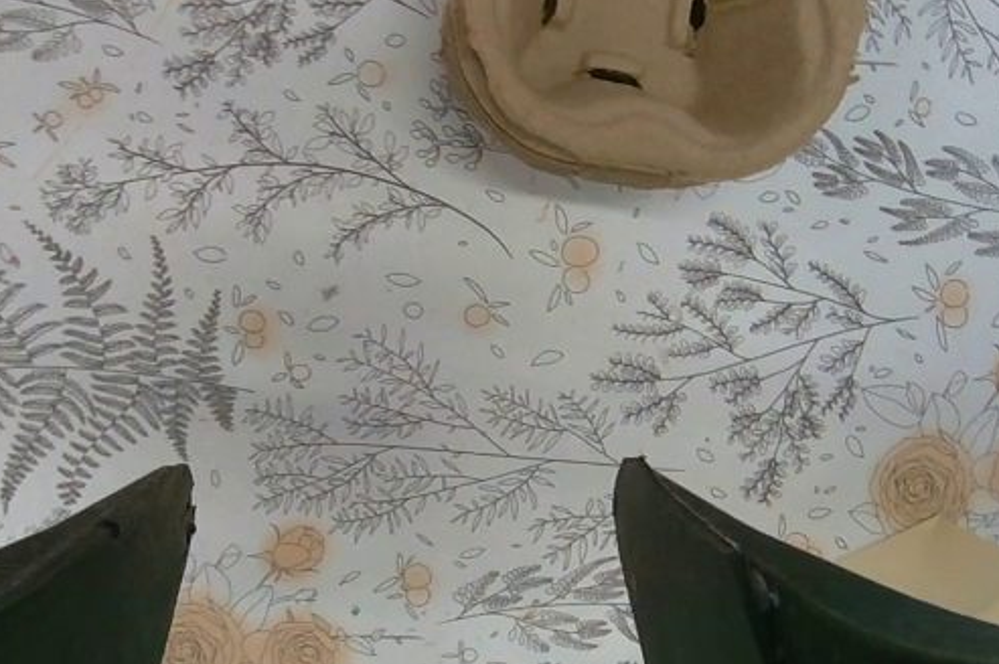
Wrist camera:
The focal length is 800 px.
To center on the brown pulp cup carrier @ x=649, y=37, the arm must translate right.
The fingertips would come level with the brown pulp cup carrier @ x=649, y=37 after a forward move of 6.0 in.
